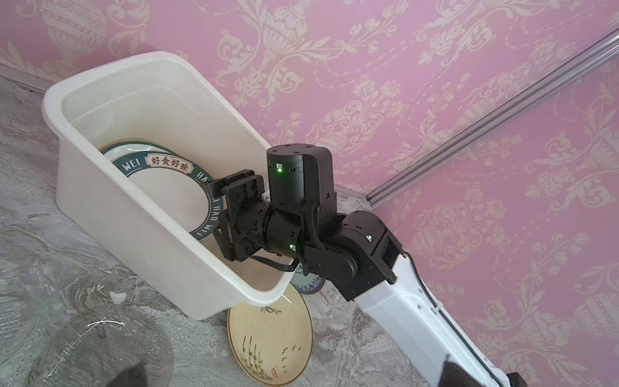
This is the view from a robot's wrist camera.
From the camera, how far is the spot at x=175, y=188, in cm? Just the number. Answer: 51.0
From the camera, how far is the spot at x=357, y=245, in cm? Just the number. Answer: 30.3
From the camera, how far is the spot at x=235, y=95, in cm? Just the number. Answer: 61.6
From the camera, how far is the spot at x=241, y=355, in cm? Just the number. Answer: 46.8
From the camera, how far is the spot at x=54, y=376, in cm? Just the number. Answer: 32.0
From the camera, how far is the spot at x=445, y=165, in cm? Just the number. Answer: 93.1
